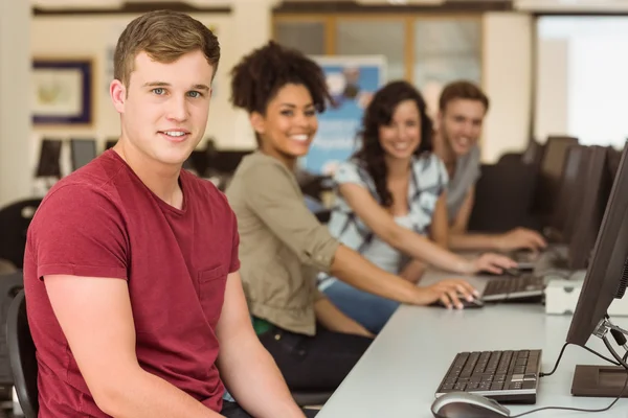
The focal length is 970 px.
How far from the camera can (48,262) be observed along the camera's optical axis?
1427 millimetres

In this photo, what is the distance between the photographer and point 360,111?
1070 centimetres

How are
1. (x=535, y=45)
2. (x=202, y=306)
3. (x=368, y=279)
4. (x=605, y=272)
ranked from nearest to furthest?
1. (x=605, y=272)
2. (x=202, y=306)
3. (x=368, y=279)
4. (x=535, y=45)

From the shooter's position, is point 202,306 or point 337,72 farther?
point 337,72

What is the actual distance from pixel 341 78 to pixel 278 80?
801 cm

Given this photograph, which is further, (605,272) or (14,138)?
(14,138)

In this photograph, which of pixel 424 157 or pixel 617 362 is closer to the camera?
pixel 617 362

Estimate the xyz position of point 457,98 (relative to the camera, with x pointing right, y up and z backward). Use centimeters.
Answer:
(65, 50, -438)

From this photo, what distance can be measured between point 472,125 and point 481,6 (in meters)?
6.66

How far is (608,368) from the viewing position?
5.62 ft

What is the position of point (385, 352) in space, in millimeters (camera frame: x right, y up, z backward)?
(143, -286, -1927)

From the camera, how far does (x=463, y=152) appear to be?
13.8 feet

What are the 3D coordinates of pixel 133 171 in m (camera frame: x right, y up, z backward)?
(-0.30, 0.06, -1.61)

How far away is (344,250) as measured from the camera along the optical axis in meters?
2.52

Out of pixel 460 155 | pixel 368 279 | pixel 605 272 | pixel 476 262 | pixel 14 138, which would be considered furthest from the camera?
pixel 14 138

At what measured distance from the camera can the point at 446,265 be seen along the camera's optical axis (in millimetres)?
3076

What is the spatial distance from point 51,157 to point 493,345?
4.94 meters

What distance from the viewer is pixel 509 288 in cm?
258

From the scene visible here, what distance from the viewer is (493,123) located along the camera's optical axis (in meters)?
10.7

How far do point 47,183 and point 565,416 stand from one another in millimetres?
5131

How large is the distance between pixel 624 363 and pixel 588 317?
0.21m

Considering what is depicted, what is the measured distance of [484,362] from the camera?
1.73m

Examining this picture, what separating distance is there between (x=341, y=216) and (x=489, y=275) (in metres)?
0.57
